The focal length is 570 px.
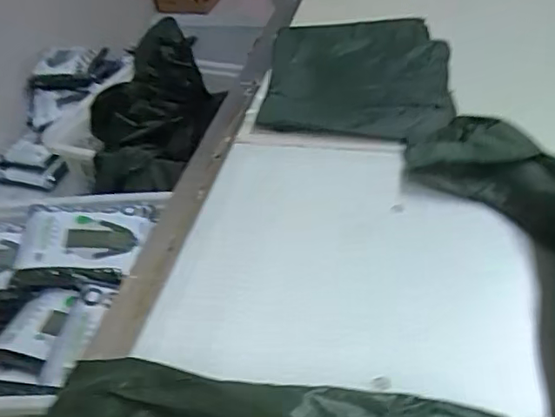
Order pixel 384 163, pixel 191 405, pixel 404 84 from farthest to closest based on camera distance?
pixel 404 84
pixel 384 163
pixel 191 405

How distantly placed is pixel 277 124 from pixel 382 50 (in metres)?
0.279

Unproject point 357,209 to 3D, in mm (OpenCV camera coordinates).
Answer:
(96, 1, 679)

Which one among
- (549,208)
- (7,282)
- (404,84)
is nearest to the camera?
(549,208)

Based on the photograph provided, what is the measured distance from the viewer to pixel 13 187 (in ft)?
6.709

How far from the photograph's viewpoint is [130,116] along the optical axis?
156.5 centimetres

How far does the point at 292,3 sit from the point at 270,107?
0.510 metres

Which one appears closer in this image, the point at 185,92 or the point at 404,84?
the point at 404,84

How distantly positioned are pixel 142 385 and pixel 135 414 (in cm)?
2.5

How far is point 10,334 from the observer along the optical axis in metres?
1.153

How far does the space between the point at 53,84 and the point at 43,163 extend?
0.328 metres

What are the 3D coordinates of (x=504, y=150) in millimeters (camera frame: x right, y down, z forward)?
(283, -73, 698)

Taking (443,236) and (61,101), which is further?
(61,101)

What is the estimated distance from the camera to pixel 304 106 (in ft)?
2.739

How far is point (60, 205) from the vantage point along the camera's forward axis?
4.476ft

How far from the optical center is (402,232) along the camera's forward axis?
0.654m

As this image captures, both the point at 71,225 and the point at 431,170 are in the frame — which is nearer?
the point at 431,170

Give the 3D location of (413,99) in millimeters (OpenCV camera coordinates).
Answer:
(196, -155, 813)

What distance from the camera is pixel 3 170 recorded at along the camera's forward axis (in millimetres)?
2056

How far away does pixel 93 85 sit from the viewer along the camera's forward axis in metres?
2.103

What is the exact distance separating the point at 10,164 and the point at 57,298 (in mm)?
1055

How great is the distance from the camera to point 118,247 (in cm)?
123.1

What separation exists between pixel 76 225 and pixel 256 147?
0.639 m
